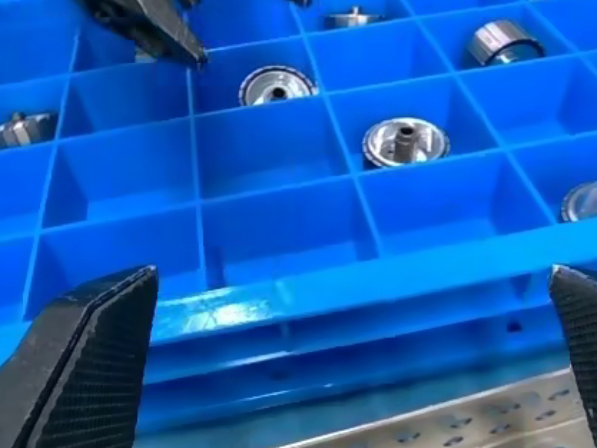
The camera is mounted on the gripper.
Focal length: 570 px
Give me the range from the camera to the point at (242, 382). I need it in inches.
6.3
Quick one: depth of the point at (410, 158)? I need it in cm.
21.3
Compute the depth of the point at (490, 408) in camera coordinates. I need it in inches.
5.7
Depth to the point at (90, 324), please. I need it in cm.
7.4
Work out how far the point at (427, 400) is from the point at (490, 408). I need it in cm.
3.3
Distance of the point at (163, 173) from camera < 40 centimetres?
Yep.
